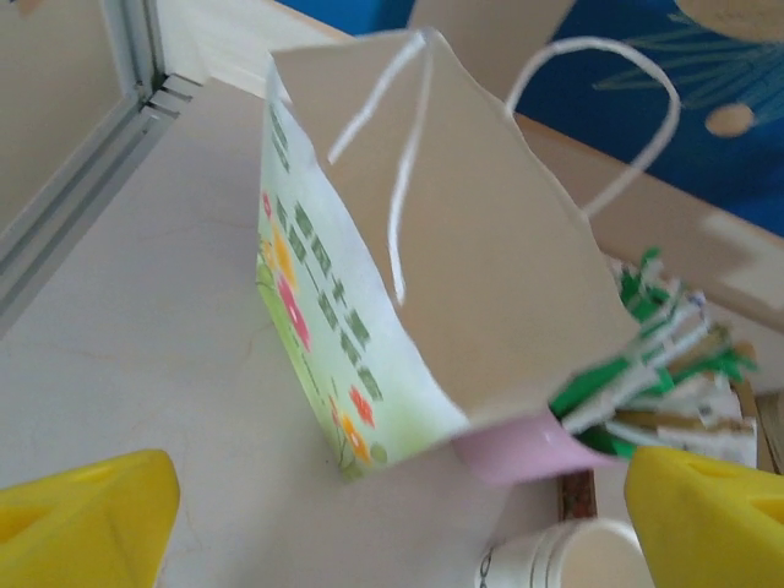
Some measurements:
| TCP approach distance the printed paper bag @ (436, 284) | 5 inches |
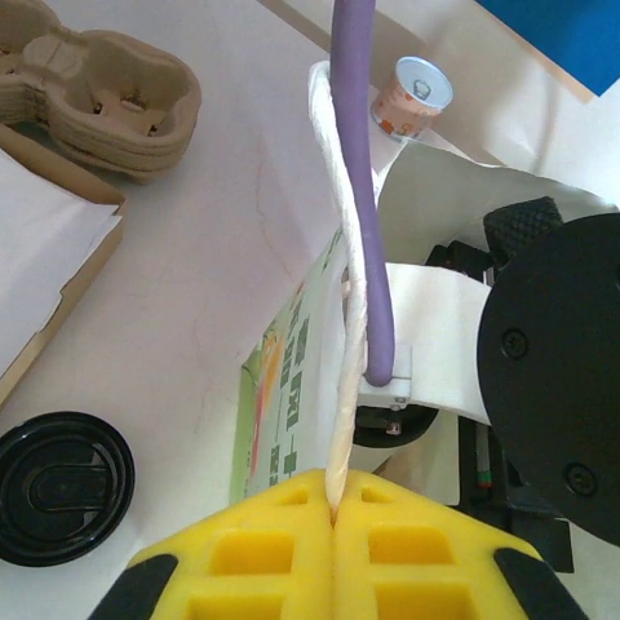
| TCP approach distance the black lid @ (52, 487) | 7 inches |
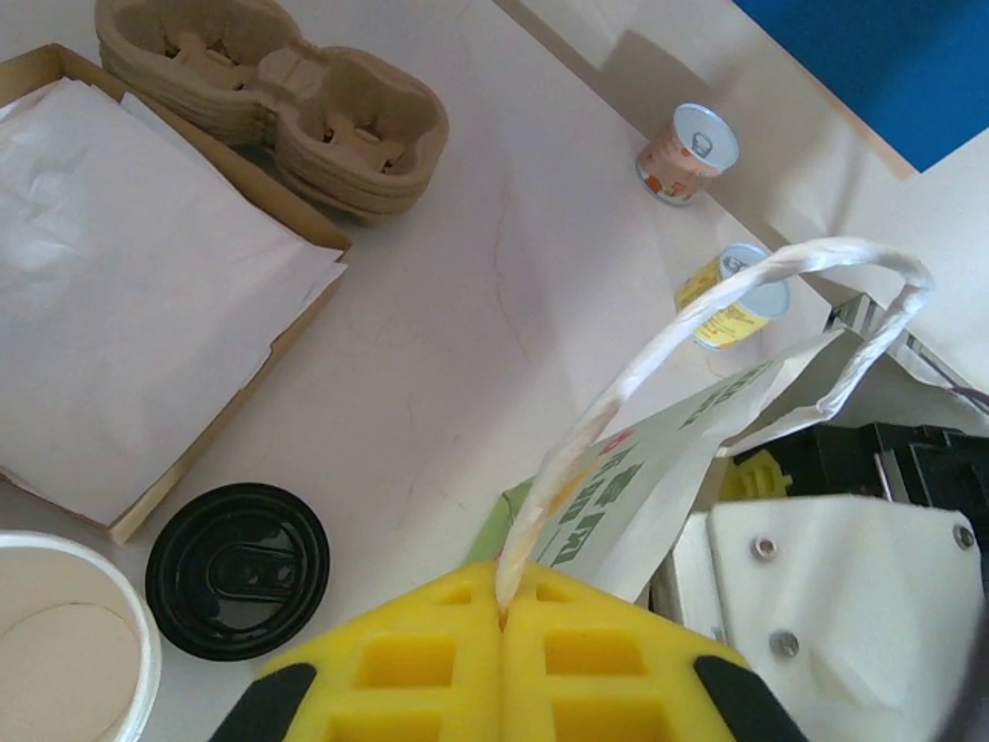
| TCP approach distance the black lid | 7 inches |
